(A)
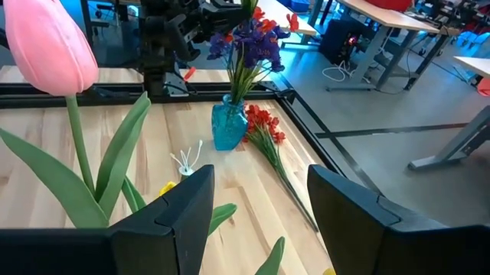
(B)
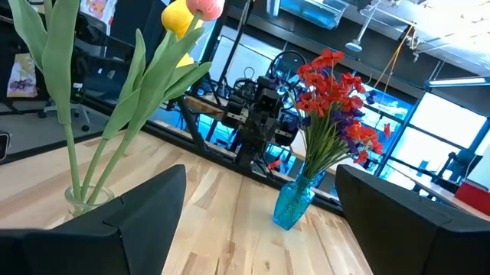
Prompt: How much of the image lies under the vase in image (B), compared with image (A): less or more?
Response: less

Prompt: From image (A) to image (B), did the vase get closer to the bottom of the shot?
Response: yes

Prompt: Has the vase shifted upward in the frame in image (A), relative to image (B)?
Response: yes

